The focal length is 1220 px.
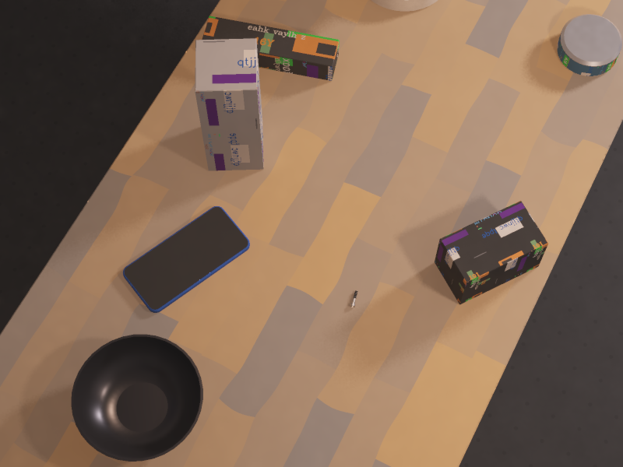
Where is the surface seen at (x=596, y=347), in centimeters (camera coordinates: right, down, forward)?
(51.0, 20.4, 219.0)

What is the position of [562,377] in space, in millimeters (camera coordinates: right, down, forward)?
(445, 256, 2167)

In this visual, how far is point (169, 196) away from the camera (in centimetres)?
162.3

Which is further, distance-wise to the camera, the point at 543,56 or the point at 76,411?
the point at 543,56

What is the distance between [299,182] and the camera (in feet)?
5.351

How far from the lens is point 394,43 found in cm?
172.0

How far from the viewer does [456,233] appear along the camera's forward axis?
1.517 meters

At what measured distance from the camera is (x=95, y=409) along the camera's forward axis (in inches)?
58.57

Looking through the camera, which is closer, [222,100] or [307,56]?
[222,100]

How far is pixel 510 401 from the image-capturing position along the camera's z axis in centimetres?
215.0

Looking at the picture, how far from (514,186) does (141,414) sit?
0.572 m

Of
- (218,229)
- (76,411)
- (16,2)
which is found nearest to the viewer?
(76,411)

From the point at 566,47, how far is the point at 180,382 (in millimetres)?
695

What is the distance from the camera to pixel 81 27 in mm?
2472

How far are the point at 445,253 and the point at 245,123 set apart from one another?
0.974ft

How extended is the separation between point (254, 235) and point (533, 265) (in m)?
0.362

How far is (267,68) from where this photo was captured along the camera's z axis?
170.0 centimetres
